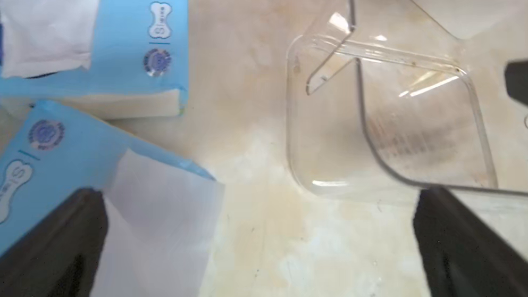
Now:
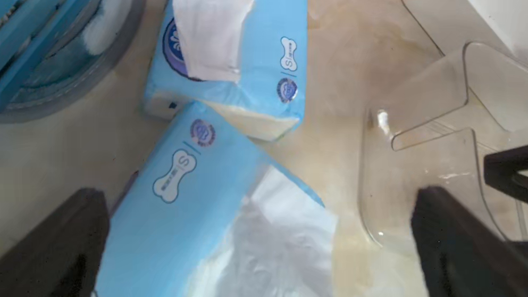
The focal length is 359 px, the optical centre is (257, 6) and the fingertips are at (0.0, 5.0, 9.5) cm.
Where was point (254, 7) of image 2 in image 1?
out of view
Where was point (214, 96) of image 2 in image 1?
[68, 88]
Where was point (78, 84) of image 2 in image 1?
out of view
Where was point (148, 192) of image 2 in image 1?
out of view
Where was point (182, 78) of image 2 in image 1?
[13, 79]
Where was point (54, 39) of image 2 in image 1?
out of view
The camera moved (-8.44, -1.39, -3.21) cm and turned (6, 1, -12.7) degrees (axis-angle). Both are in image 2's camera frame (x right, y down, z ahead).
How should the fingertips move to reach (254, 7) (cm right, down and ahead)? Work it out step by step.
Same point in image 1: out of view, so can't triangulate
Depth: about 24.7 cm
Right of the camera = (x - centre x) * depth / focal length = (254 - 257) * 24.7 / 359 = -0.2 cm
Down from the camera = (y - centre y) * depth / focal length = (7 - 6) * 24.7 / 359 = 0.1 cm
Offset = (right, down, depth) - fingertips = (-0.2, 0.1, 24.7) - (0.0, 5.0, 9.5) = (-0.2, -4.9, 15.2) cm
Between the fingers? no
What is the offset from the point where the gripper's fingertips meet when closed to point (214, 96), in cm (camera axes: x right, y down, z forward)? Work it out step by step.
Same point in image 1: (68, 88)
Lens distortion: small
With the camera's turn undone = (68, 88) rotated by (-6, -1, 12.7) degrees = (37, 83)
Disparity in x = 37 - 214 = -177 px
Pixels from centre = 37 - 257 = -220 px
Depth = (focal length * move right - pixels from centre * move ahead) / disparity = (359 * (-8.44) - (-220) * (-3.21)) / (-177) = (-3029.96 - 706.2) / (-177) = -3736.16 / (-177) = 21.1 cm
Right of the camera: about -2.5 cm
Down from the camera: about 4.9 cm
Offset = (right, down, depth) - fingertips = (-2.5, 4.9, 21.1) - (0.0, 5.0, 9.5) = (-2.5, -0.1, 11.6) cm
Between the fingers? no
